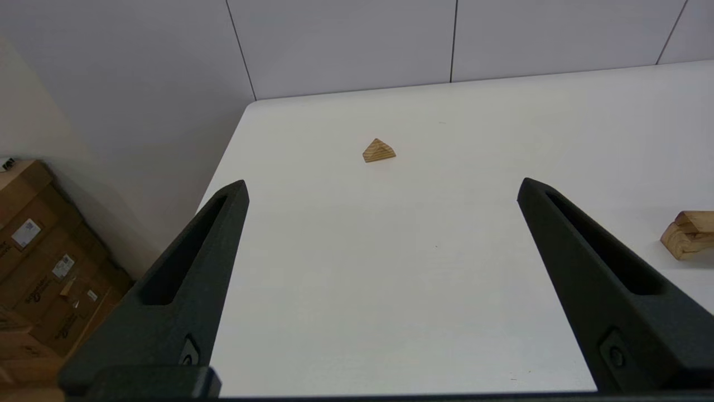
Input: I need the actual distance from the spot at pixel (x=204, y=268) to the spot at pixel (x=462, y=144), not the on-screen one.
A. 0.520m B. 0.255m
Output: A
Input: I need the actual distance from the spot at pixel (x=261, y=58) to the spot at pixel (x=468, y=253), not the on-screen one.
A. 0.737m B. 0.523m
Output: B
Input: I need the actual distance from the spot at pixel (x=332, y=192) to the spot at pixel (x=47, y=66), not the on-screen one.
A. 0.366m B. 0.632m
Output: B
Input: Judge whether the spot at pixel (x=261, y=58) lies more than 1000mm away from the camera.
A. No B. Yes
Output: A
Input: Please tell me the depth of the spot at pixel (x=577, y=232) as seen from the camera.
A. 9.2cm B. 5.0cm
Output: A
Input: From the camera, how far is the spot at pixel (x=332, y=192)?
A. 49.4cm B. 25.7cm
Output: A
